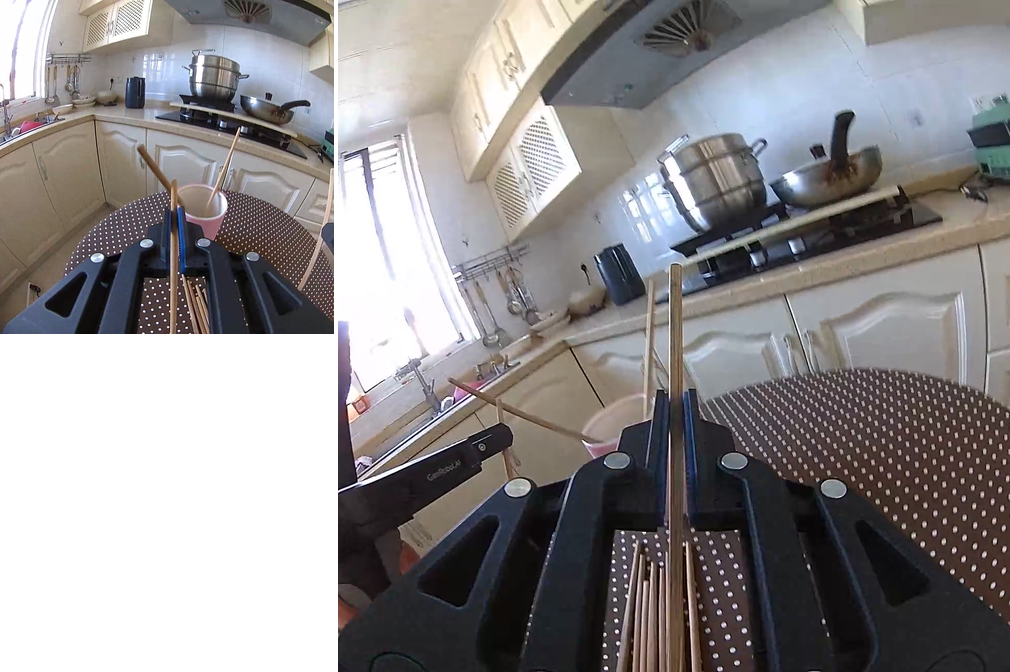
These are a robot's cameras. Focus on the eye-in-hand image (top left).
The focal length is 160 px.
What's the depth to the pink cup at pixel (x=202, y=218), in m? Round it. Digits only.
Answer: 0.19
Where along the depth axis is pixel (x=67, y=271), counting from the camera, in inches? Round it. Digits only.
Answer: 7
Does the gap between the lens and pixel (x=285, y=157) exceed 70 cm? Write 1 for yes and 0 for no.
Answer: 0
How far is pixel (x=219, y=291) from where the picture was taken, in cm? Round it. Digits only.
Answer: 5
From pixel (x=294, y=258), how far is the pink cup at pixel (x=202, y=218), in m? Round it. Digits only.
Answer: 0.27
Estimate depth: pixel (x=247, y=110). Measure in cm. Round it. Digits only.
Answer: 70
